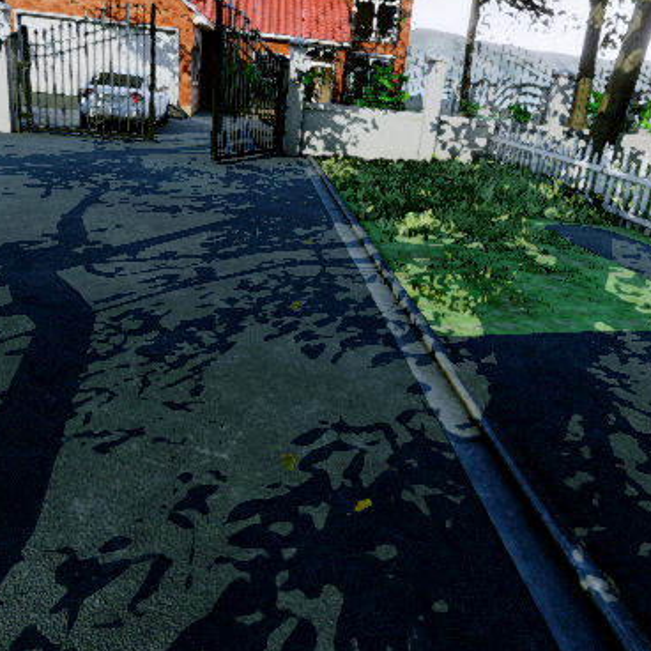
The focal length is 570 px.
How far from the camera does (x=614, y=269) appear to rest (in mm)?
6166

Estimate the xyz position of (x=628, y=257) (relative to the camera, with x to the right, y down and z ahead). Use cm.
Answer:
(372, -86, 674)

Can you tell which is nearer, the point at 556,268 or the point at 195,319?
the point at 195,319

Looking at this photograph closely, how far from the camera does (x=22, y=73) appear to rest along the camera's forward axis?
18.3 m

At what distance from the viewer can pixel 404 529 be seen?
8.48 feet

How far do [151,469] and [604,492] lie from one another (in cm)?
218

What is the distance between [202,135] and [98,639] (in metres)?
14.3

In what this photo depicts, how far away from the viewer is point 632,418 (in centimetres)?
347

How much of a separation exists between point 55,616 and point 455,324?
337cm

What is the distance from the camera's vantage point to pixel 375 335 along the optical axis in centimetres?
437

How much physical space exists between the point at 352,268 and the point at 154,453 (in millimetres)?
3355

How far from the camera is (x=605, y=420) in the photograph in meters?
3.44

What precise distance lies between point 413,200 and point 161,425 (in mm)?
6776

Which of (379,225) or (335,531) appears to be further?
(379,225)

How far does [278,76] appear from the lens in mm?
12093

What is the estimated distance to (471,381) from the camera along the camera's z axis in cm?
382

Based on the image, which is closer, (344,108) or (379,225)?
(379,225)

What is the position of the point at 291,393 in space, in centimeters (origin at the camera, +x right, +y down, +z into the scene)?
(-20, 38, 348)

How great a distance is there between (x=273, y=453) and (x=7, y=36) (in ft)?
40.2

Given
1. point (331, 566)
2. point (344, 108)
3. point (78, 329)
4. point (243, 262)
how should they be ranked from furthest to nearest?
point (344, 108), point (243, 262), point (78, 329), point (331, 566)

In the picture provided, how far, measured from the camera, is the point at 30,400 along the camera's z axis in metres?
3.18

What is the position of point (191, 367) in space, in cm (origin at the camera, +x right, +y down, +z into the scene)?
(-83, 23, 366)

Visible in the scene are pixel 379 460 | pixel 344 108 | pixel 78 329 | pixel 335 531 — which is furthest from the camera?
pixel 344 108
